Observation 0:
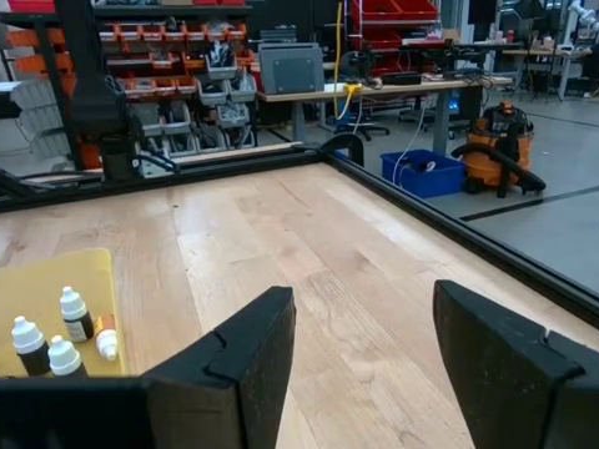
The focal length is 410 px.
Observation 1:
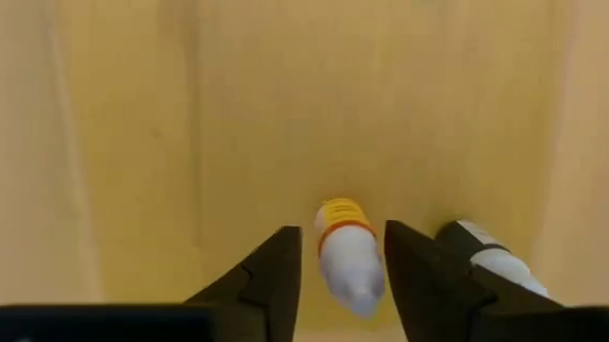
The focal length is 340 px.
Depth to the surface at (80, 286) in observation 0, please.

About 0.35 m

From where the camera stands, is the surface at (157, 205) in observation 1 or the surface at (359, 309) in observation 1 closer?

The surface at (359, 309) in observation 1

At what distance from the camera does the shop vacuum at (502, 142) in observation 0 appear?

About 2.60 m

